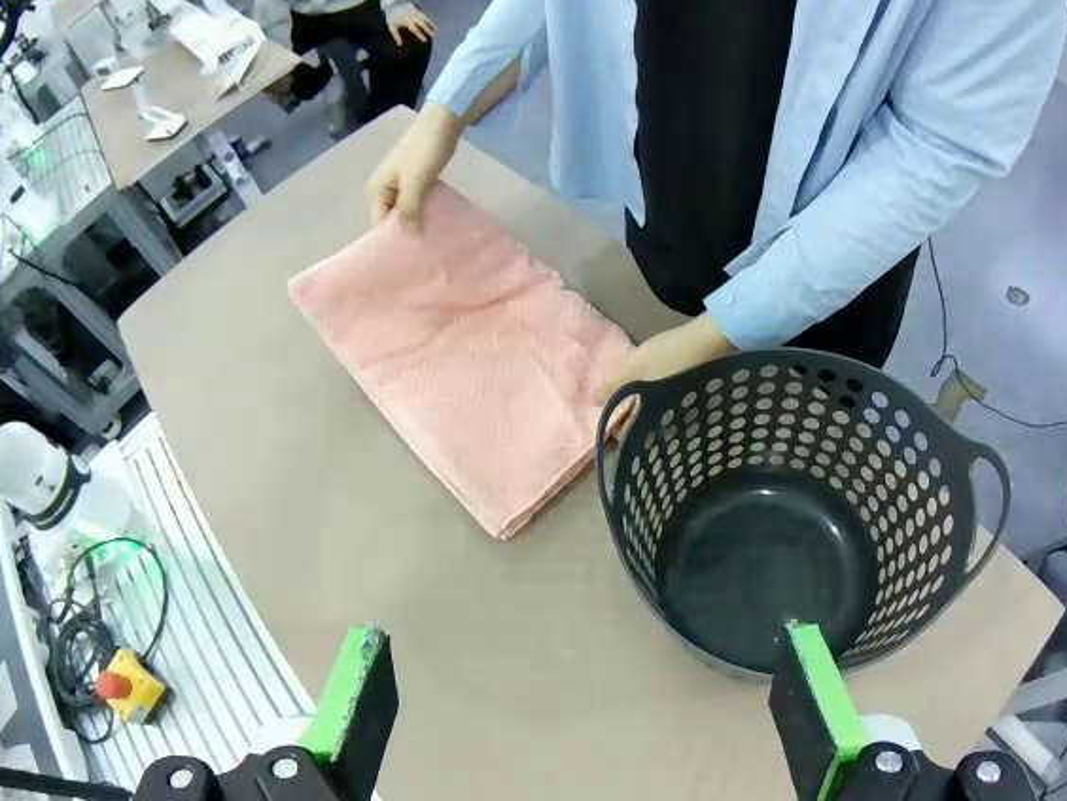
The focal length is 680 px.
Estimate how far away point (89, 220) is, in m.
1.495
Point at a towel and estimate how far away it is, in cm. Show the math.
Position in the image: (462, 345)
Opposite edges: (388, 421), (551, 271)
Span in pixels = √((551 − 388)² + (421 − 271)²) = 222 px
Real span ≈ 25.2 cm
Depth = focal length × real span ÷ span in pixels = 680 × 25.2 ÷ 222 = 77.2 cm
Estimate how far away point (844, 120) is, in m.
0.445
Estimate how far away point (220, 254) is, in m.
0.944
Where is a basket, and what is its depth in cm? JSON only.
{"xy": [806, 519], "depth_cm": 60.8}
